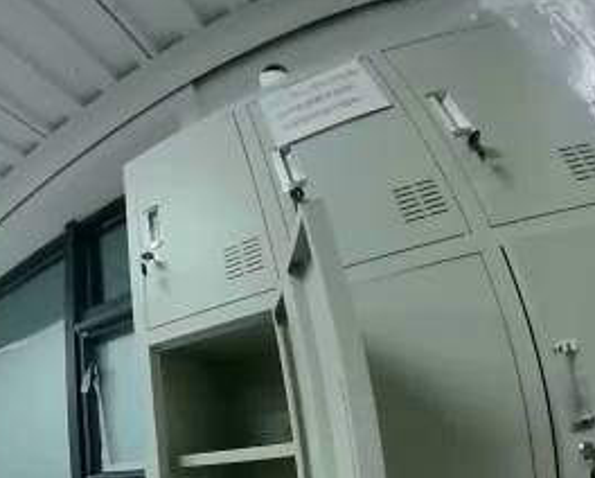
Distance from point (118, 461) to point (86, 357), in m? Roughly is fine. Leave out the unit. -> 0.57
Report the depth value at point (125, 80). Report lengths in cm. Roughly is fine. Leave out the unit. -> 167
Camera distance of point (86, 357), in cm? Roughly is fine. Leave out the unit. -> 140
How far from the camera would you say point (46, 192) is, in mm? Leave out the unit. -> 1656
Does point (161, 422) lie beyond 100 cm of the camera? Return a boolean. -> False
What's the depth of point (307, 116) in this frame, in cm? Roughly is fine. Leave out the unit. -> 71
